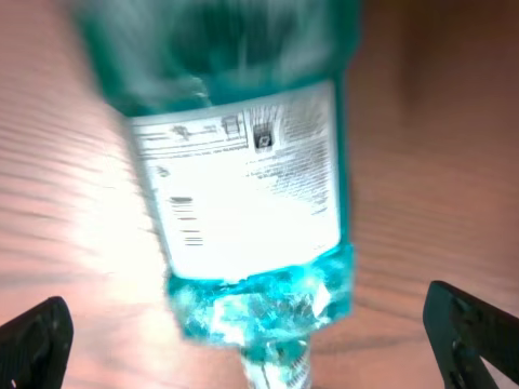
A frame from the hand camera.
what's the forward distance to the bottle from the fingertips along the approach axis
Answer:
1.0 inches
Relative to the gripper's current aim, how far over and up or down is the bottle?
Answer:
left by 0.2 inches / up by 2.5 inches
